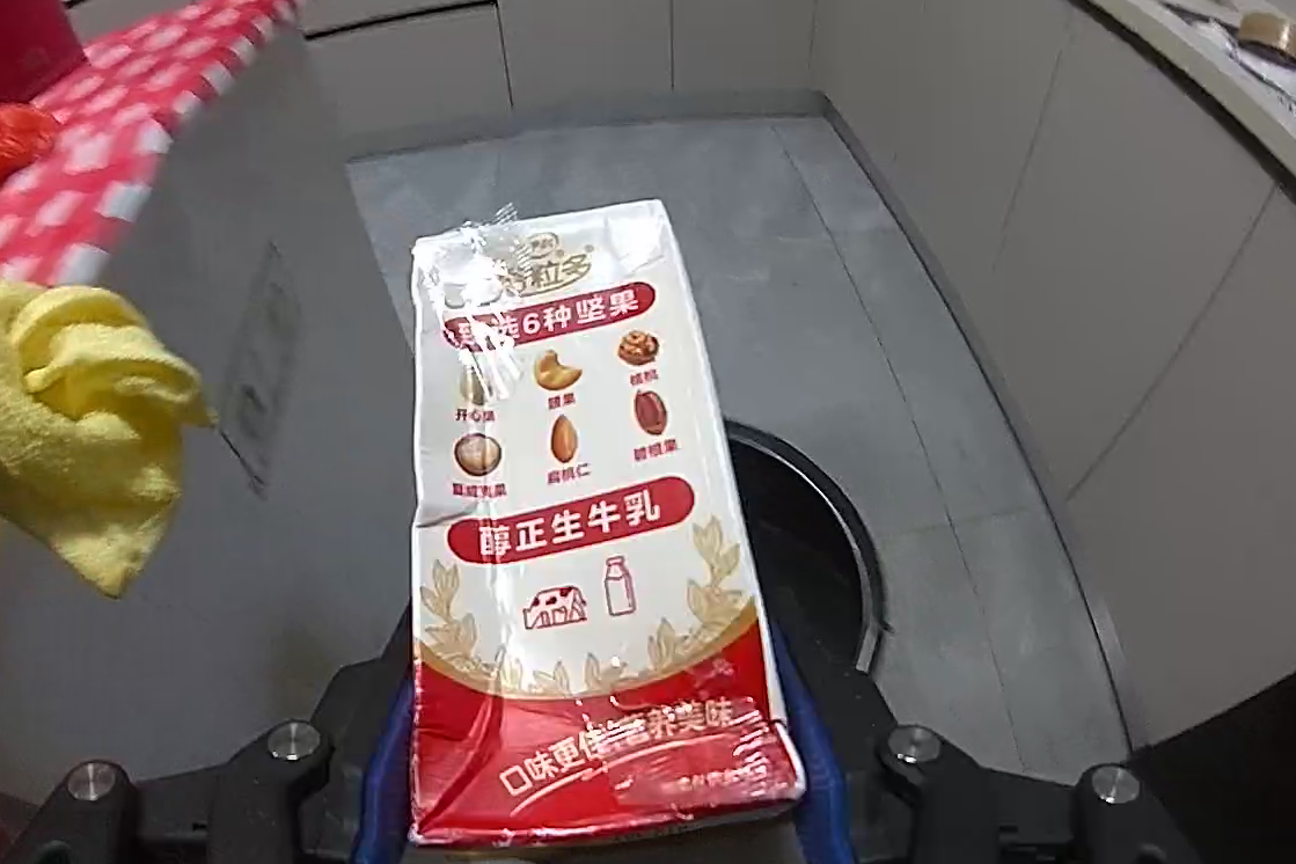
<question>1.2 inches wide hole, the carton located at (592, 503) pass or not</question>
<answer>no</answer>
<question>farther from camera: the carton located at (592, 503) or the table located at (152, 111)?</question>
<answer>table</answer>
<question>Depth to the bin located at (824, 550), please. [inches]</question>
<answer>16.2</answer>
